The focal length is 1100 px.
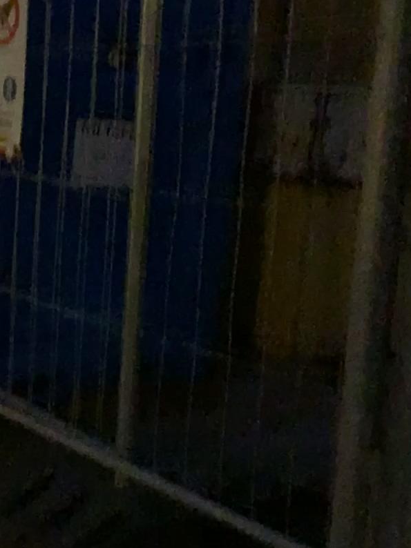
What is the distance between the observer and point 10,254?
307 centimetres

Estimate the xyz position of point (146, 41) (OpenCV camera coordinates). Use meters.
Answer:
(-0.13, -0.49, 2.30)

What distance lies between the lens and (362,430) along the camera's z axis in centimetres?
178

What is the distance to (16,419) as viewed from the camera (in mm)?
2785

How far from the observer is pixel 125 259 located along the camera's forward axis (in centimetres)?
232

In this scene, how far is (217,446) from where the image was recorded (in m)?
3.04

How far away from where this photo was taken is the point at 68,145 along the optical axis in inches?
100

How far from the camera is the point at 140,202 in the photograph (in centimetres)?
234

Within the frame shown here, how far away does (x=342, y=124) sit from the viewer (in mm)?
4154

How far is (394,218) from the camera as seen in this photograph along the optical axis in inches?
68.4
